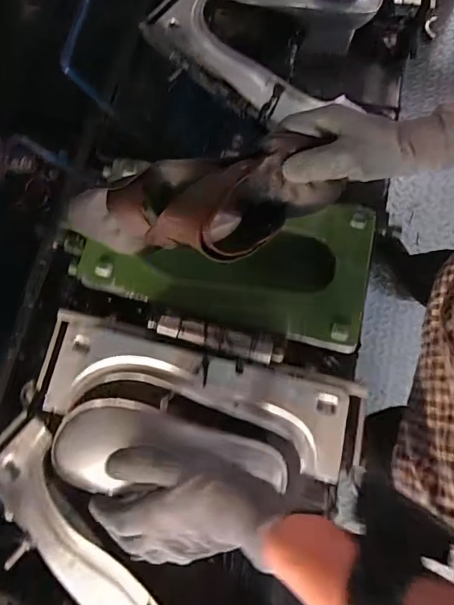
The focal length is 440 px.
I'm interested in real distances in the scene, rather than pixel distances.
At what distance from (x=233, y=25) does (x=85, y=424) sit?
2.229 feet

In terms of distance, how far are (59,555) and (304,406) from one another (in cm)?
29.1

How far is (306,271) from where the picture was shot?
1.781 feet

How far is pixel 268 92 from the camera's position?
1.827 ft

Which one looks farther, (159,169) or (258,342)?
(258,342)

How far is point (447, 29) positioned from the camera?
1.423 metres

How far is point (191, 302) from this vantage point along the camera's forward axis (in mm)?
549

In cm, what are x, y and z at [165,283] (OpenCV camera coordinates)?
(-7.6, -3.2, 54.8)

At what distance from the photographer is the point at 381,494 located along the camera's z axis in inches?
15.32

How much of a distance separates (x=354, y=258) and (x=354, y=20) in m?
0.370

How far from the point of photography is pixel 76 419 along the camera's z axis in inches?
20.64

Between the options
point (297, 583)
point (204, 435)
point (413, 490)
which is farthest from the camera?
point (413, 490)

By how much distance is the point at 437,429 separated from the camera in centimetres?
59.6

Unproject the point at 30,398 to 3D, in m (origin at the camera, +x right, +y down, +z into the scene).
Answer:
(-0.238, 0.103, 0.567)

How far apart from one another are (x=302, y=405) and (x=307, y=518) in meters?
0.141

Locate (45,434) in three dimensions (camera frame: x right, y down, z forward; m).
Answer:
(-0.207, 0.136, 0.545)

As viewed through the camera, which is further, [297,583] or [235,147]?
[235,147]

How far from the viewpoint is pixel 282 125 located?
376mm

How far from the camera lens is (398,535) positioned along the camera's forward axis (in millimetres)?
373

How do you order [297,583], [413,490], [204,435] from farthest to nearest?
[413,490] > [204,435] > [297,583]

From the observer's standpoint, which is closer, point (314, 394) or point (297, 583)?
point (297, 583)

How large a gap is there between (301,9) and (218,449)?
0.579 m

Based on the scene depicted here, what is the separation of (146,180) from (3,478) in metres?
0.373
